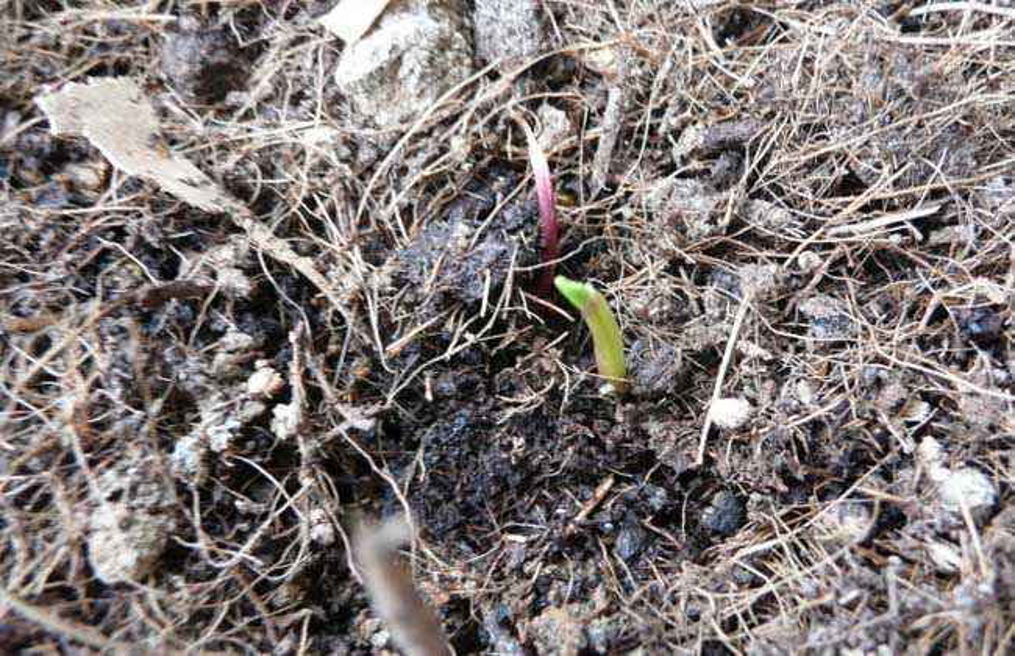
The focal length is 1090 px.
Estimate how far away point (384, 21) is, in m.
0.177
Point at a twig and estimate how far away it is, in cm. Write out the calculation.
Position in the image: (722, 374)
Endpoints: (698, 466), (747, 292)
Size in the image = √((747 - 698)² + (466 - 292)²) = 181 px
Real size ≈ 2.6 cm
Distance = focal length × real size / size in the image = 1090 × 2.6 / 181 = 15.7 cm
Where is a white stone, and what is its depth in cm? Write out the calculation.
Position in the image: (125, 542)
Endpoints: (92, 567), (163, 517)
Size in the image = √((163 - 92)² + (567 - 517)²) = 87 px
Real size ≈ 1.2 cm
Distance = focal length × real size / size in the image = 1090 × 1.2 / 87 = 15.0 cm
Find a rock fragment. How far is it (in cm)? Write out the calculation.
Position in the image: (130, 520)
Endpoints: (114, 583), (146, 456)
Size in the image = √((146 - 114)² + (583 - 456)²) = 131 px
Real size ≈ 1.8 cm
Distance = focal length × real size / size in the image = 1090 × 1.8 / 131 = 15.0 cm
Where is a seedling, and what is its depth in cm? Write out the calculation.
Position in the image: (544, 211)
Endpoints: (527, 124), (548, 294)
Size in the image = √((548 - 527)² + (294 - 124)²) = 171 px
Real size ≈ 2.6 cm
Distance = focal length × real size / size in the image = 1090 × 2.6 / 171 = 16.6 cm
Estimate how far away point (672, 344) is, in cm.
16.3
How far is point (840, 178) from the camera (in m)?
0.168
